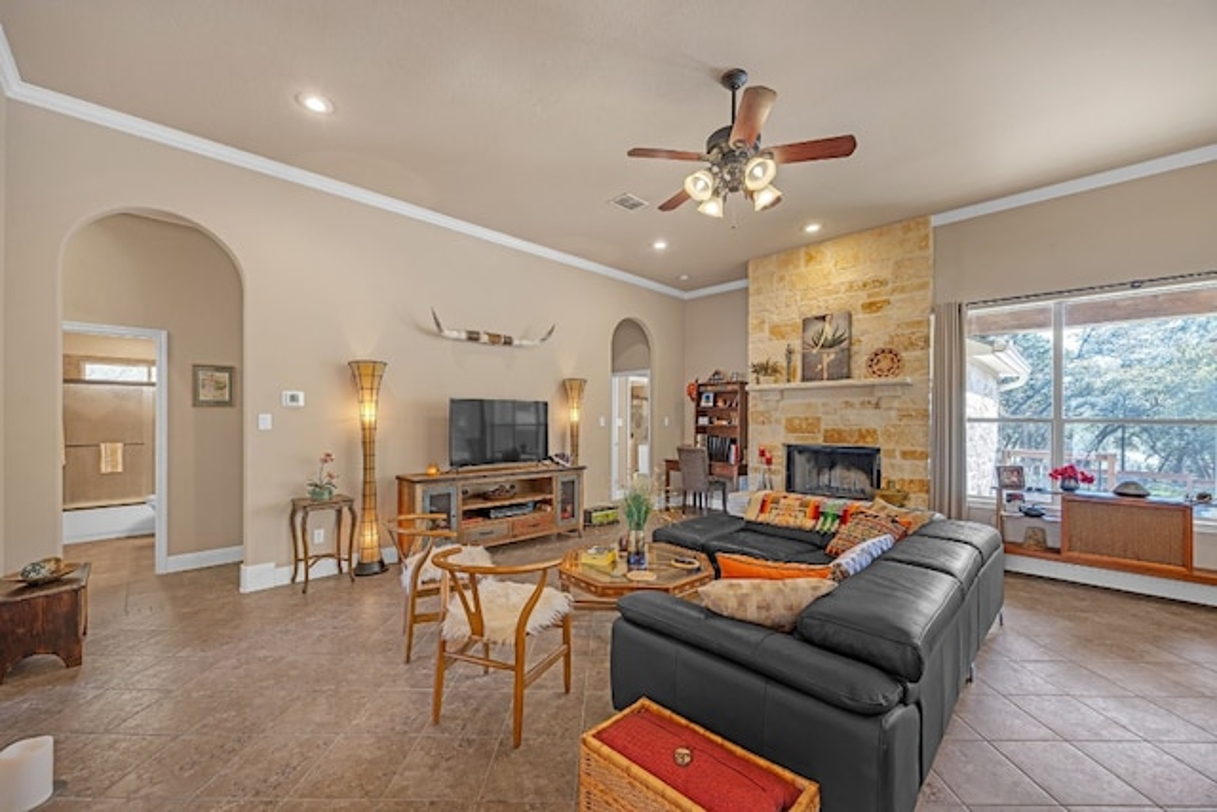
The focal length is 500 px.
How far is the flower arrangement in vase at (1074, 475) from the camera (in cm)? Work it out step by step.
Endpoints: (1053, 484), (1090, 472)
Real span ≈ 32.7 cm
Apparent span = √((1090 − 1053)² + (484 − 472)²) = 39 px
Distance = focal length × real span / apparent span = 500 × 32.7 / 39 = 419.2 cm
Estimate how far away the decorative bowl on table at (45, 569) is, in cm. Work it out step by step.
Endpoints: (12, 581), (73, 563)
Real span ≈ 33.2 cm
Apparent span = √((73 − 12)² + (581 − 563)²) = 64 px
Distance = focal length × real span / apparent span = 500 × 33.2 / 64 = 259.4 cm
